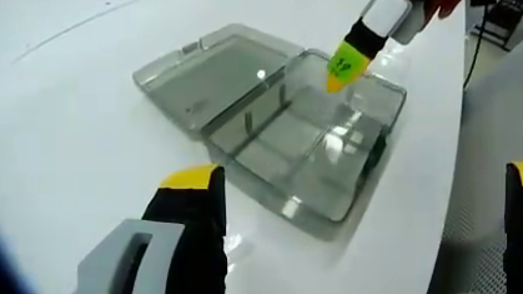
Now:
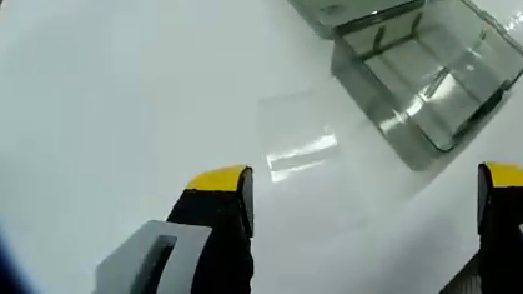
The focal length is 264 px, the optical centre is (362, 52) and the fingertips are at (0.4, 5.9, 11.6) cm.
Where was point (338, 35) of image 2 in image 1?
[205, 137]
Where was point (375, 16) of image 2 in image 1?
[238, 104]
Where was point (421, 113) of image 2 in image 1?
[312, 185]
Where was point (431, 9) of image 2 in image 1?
[294, 75]
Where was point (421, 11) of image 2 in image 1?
[283, 83]
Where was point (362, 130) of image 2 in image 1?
[263, 220]
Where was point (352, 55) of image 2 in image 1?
[224, 153]
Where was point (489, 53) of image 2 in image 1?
[363, 102]
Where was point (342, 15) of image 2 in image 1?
[207, 112]
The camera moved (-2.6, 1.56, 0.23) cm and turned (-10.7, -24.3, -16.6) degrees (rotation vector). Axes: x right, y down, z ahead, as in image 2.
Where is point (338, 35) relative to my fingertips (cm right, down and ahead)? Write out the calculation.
Match in image 1: (205, 137)
Lens distortion: too large to triangulate
Estimated depth: about 18.7 cm
Right of the camera = (x - centre x) * depth / focal length = (338 - 362) * 18.7 / 264 = -1.7 cm
Down from the camera = (y - centre y) * depth / focal length = (35 - 52) * 18.7 / 264 = -1.2 cm
From the fingertips = (right, down, depth) - fingertips = (-1.7, -1.2, 18.7) - (0.4, 5.9, 11.6) = (-2.1, -7.1, 7.1) cm
Between the fingers? no
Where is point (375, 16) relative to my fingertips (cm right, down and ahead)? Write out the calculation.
Match in image 1: (238, 104)
Lens distortion: too large to triangulate
Estimated depth: about 22.0 cm
Right of the camera = (x - centre x) * depth / focal length = (375 - 362) * 22.0 / 264 = 1.1 cm
Down from the camera = (y - centre y) * depth / focal length = (16 - 52) * 22.0 / 264 = -3.0 cm
From the fingertips = (right, down, depth) - fingertips = (1.1, -3.0, 22.0) - (0.4, 5.9, 11.6) = (0.7, -8.9, 10.4) cm
Between the fingers? no
